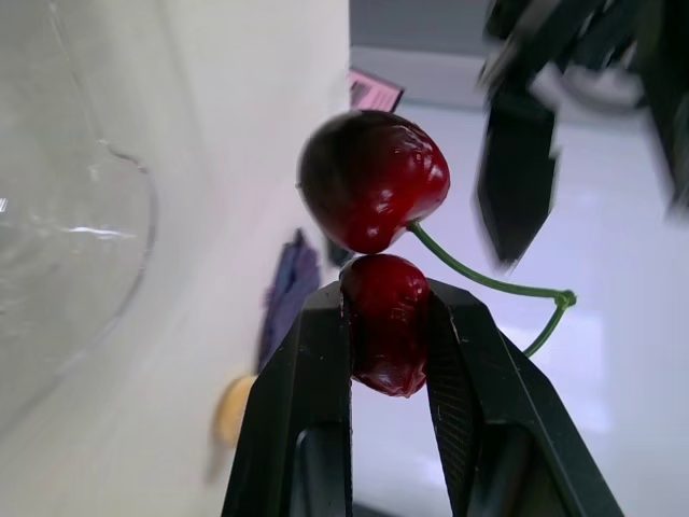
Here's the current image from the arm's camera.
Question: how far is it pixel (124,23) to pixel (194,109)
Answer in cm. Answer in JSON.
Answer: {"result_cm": 7.4}

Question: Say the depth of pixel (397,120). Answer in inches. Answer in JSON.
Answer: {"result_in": 3.6}

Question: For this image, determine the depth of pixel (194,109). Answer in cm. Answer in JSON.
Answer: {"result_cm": 29.5}

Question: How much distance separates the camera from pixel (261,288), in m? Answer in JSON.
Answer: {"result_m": 0.473}

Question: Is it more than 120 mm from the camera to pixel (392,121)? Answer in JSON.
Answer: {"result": false}

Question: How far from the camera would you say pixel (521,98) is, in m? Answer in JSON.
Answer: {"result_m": 0.152}

